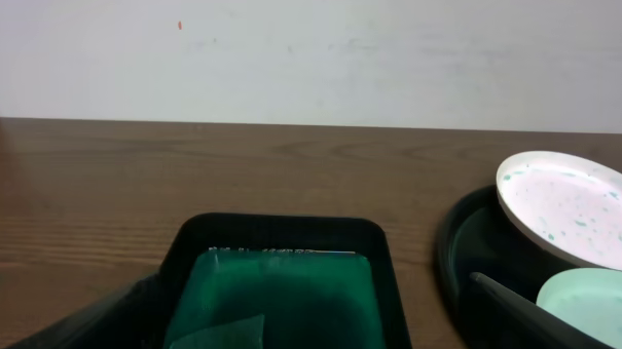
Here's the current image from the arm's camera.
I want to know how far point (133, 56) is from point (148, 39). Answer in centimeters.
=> 4.1 cm
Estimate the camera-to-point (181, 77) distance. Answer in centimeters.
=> 55.2 cm
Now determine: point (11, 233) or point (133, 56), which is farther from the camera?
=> point (133, 56)
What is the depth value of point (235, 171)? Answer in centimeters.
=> 46.5 cm
